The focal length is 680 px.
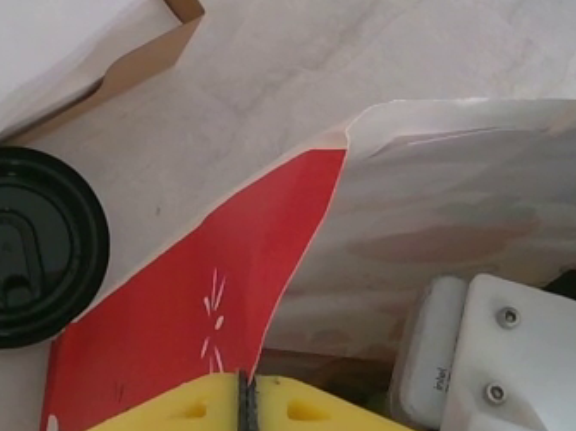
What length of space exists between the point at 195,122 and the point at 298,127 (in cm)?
6.7

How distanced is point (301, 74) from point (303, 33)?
0.031m

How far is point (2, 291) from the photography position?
30.6 cm

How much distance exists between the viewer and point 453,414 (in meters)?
0.166

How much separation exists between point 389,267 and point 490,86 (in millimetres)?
332

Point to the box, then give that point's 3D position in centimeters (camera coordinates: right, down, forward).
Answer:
[177,30], at (-5.7, -9.7, 34.2)

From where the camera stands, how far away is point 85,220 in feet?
1.055

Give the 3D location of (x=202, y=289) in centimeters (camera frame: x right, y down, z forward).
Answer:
(-1.8, 1.5, 13.9)

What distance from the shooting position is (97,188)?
35.6 centimetres

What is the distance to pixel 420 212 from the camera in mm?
184

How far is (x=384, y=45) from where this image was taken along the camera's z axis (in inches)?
18.38

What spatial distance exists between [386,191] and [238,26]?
0.924 feet

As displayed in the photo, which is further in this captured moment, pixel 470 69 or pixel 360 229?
pixel 470 69

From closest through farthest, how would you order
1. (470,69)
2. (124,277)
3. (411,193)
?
(411,193) → (124,277) → (470,69)

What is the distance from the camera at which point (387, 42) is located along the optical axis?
0.469 meters

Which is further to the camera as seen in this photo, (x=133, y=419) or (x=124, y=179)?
(x=124, y=179)

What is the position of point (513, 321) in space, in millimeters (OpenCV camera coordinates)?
(56, 26, 174)

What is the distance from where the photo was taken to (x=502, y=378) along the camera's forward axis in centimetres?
16.8
